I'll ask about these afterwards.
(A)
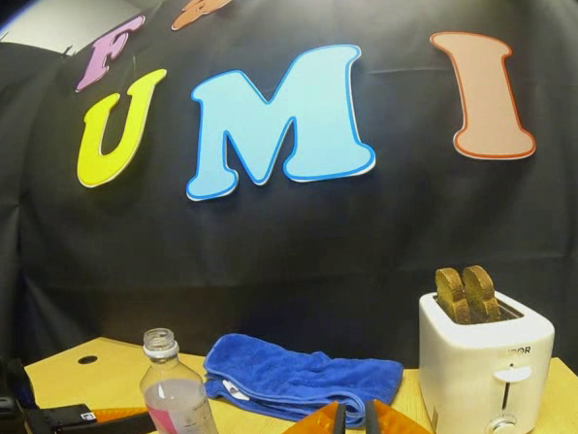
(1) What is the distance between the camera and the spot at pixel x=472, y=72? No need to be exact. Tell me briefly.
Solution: That's 17 inches.
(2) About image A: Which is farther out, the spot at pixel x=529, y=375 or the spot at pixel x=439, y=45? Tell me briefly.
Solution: I'd go with the spot at pixel x=439, y=45.
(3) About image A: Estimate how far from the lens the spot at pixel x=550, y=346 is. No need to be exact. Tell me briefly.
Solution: Roughly 7 inches from the viewpoint.
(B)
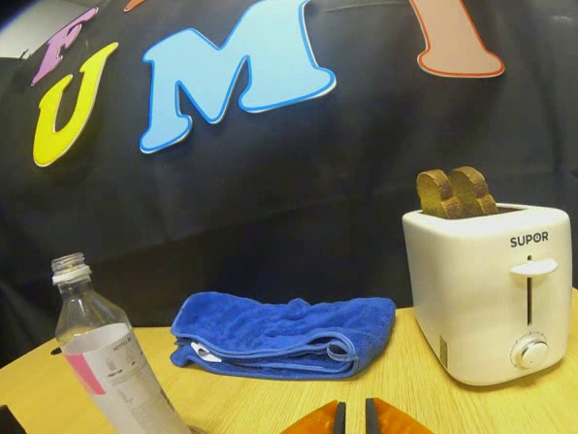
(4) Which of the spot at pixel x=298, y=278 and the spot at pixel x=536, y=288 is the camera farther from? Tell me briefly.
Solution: The spot at pixel x=298, y=278 is deeper.
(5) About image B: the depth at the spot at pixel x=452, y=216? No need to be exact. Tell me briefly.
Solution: 10 inches from the camera.
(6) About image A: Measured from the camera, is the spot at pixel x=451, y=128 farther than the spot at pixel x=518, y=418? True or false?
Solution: True
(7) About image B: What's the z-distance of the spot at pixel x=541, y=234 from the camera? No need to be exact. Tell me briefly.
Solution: 7 inches.
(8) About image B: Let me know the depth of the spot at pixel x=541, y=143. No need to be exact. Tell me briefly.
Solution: 14 inches.
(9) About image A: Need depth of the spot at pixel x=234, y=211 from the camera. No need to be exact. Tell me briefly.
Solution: 22 inches.
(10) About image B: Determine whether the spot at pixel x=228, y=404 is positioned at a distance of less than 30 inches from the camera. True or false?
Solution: True
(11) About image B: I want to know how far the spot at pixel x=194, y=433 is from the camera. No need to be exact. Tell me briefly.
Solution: Its depth is about 8 inches.
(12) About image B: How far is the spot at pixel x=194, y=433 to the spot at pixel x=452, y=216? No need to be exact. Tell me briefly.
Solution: Around 13 inches.
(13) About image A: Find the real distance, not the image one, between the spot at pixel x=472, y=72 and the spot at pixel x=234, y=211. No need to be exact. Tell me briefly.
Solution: Close to 20 inches.
